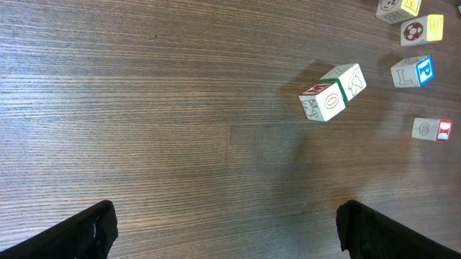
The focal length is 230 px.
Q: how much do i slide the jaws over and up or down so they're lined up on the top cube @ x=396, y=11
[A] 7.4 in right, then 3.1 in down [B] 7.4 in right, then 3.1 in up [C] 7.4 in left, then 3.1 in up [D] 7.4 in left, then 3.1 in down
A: [B]
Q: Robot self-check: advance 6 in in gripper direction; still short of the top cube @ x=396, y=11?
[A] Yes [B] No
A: [A]
